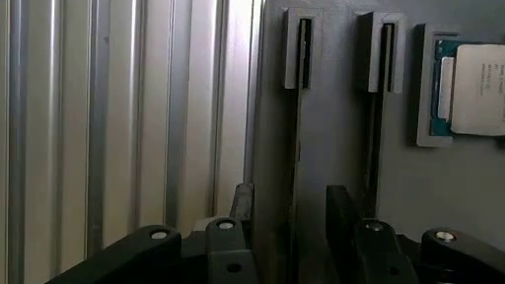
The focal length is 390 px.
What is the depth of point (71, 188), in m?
0.196
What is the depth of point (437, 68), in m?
0.179
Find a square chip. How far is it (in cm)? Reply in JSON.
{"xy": [487, 85], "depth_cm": 17.7}
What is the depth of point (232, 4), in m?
0.192
